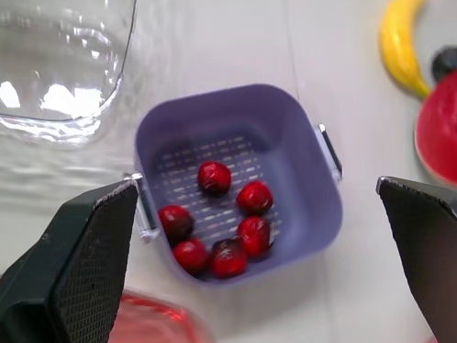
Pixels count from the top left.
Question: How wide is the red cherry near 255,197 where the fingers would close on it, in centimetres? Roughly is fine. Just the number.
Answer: 3

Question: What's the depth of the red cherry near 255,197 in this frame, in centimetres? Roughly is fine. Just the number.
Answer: 31

